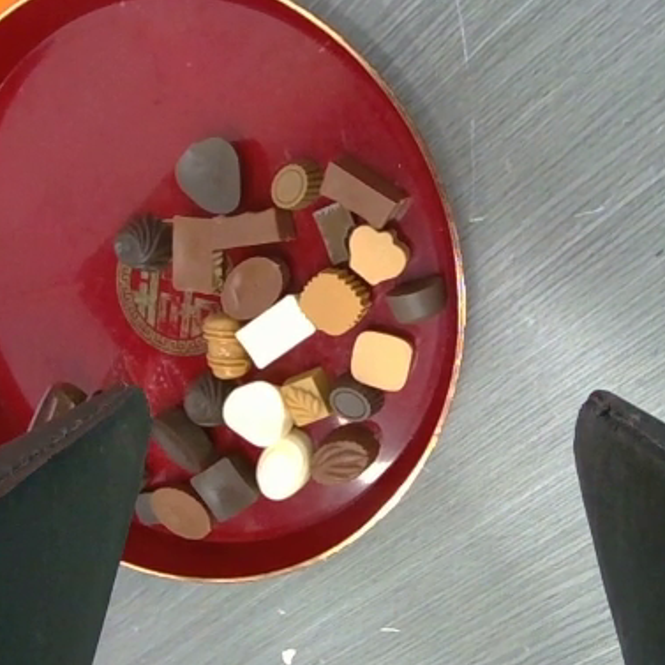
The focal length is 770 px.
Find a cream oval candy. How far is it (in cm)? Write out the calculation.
Location: (256, 417)
Opposite edges: (235, 389), (281, 435)
Apparent size = sqrt((281 - 235)^2 + (435 - 389)^2) = 65 px
Real size: about 3.2 cm
Distance from the camera = focal length * real size / apparent size = 770 * 3.2 / 65 = 37.9 cm
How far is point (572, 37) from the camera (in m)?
0.314
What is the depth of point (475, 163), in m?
0.336
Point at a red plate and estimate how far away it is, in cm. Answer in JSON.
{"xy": [152, 57], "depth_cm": 36.5}
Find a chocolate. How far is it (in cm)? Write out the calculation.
Location: (210, 161)
Opposite edges: (205, 140), (210, 212)
Apparent size = sqrt((210 - 205)^2 + (212 - 140)^2) = 72 px
Real size: about 3.3 cm
Distance from the camera = focal length * real size / apparent size = 770 * 3.3 / 72 = 35.3 cm
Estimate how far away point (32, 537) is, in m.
0.100
